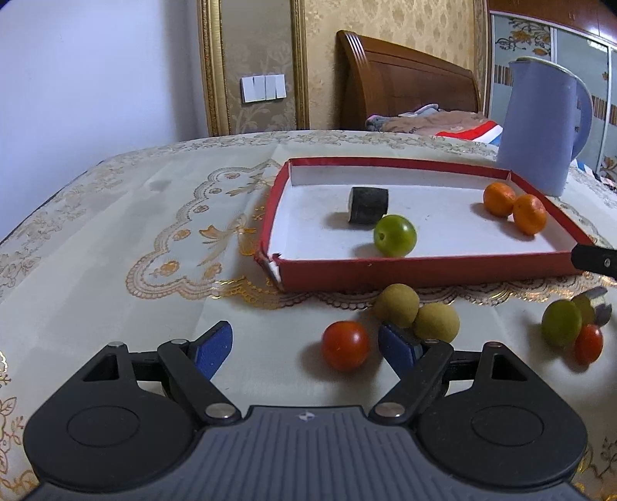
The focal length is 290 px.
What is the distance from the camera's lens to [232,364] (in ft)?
0.496

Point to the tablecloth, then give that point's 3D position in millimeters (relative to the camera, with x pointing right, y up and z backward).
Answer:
[116, 239], at (-206, 19, -266)

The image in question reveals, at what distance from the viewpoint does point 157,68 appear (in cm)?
66.3

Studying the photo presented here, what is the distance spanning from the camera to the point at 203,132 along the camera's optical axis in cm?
83.4

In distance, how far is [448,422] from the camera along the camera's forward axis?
0.051m

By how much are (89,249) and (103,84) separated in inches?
26.75

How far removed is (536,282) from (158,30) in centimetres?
104.9

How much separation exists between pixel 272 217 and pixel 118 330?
15.2 cm

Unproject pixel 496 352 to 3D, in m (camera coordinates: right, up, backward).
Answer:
(0.066, -0.033, -0.080)

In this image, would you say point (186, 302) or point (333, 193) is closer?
point (186, 302)

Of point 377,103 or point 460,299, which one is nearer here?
point 460,299

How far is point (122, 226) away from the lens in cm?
29.0

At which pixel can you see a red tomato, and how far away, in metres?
(345, 346), 0.140 metres

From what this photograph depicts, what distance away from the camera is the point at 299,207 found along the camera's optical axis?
29.6cm

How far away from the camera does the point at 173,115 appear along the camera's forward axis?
2.561 ft

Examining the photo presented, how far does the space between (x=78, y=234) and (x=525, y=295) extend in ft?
1.566

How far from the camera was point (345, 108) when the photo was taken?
115.4 centimetres

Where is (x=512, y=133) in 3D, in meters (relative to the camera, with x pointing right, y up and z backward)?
(0.353, 0.210, -0.367)

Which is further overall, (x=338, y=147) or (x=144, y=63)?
(x=144, y=63)
